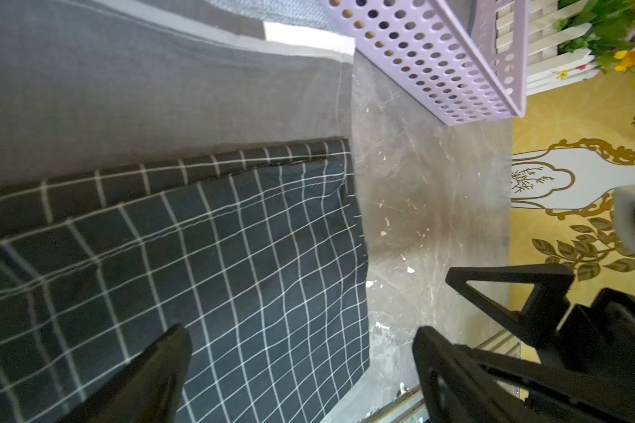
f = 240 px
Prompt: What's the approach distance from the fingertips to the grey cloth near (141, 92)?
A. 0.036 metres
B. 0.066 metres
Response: B

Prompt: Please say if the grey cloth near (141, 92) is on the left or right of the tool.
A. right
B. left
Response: B

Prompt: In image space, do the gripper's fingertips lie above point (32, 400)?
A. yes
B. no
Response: A

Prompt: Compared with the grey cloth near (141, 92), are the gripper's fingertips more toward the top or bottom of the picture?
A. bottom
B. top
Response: A

